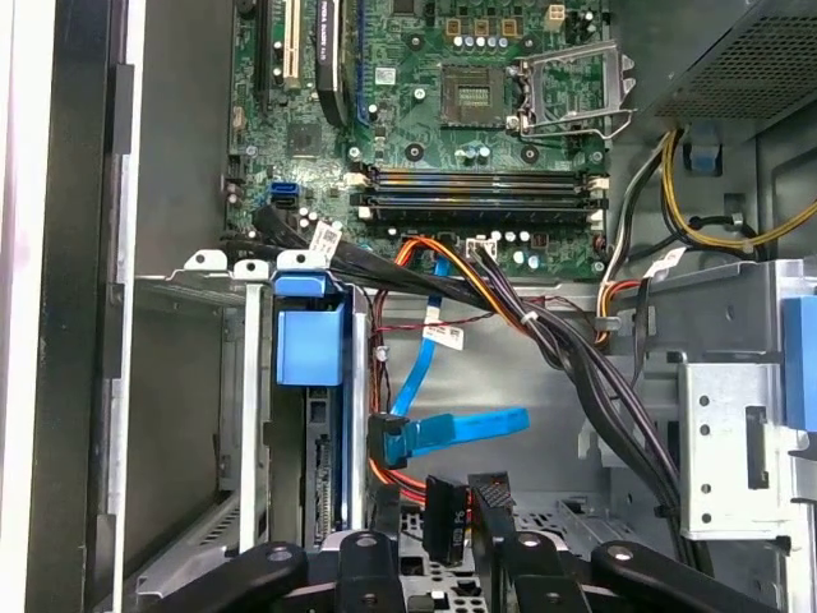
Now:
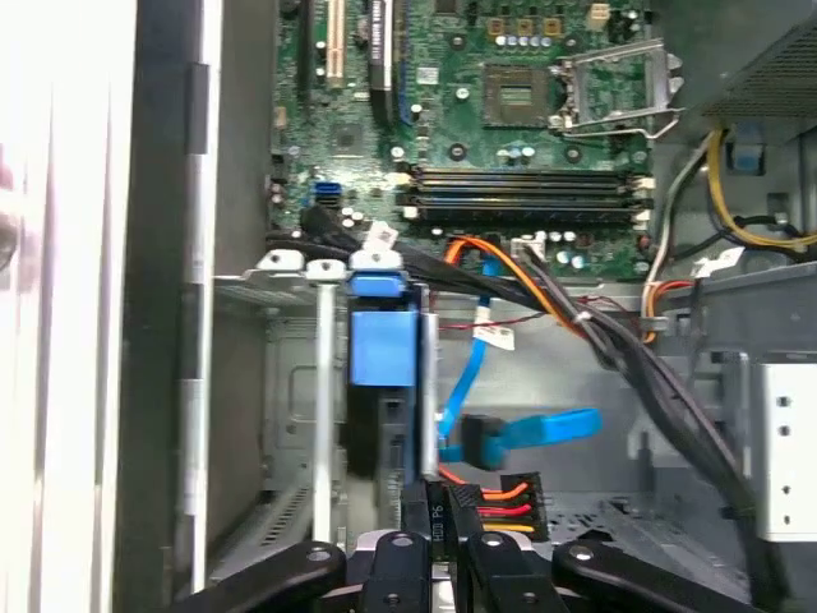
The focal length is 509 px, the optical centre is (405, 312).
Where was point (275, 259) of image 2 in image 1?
[199, 259]
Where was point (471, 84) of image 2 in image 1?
[429, 85]
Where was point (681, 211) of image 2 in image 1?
[638, 211]
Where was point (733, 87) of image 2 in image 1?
[680, 88]
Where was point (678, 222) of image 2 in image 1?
[635, 223]
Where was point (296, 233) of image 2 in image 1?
[252, 233]
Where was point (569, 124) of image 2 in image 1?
[526, 124]
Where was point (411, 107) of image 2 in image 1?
[369, 108]
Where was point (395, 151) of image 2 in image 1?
[352, 151]
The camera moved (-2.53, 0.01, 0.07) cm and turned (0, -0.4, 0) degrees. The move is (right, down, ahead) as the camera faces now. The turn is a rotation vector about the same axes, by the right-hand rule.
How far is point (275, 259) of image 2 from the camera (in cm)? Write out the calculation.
In image 1: (199, 259)
Lens distortion: small
With the camera's turn undone = (199, 259) rotated by (0, 0.4, 0) degrees = (203, 259)
Shift in x = 203 - 275 = -72 px
Pixels from centre = 203 - 405 = -202 px
Depth = (focal length * move right - pixels from centre * move ahead) / shift = (509 * (-2.53) - (-202) * 0.07) / (-72) = (-1287.77 - (-14.14)) / (-72) = -1273.63 / (-72) = 17.7 cm
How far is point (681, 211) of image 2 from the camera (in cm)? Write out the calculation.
In image 1: (638, 211)
Lens distortion: small
With the camera's turn undone = (638, 211) rotated by (0, 0.4, 0) degrees = (642, 211)
Shift in x = 642 - 681 = -39 px
Pixels from centre = 642 - 405 = 237 px
Depth = (focal length * move right - pixels from centre * move ahead) / shift = (509 * (-2.53) - 237 * 0.07) / (-39) = (-1287.77 - 16.59) / (-39) = -1304.36 / (-39) = 33.4 cm
